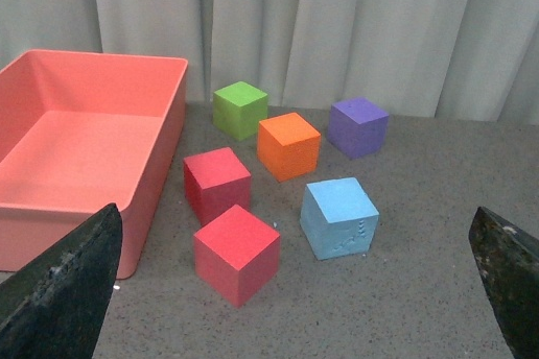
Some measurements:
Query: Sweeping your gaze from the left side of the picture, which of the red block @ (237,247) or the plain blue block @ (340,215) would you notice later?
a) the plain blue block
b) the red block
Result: a) the plain blue block
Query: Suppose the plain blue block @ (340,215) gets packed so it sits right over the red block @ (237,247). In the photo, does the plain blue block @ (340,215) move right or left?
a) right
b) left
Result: b) left
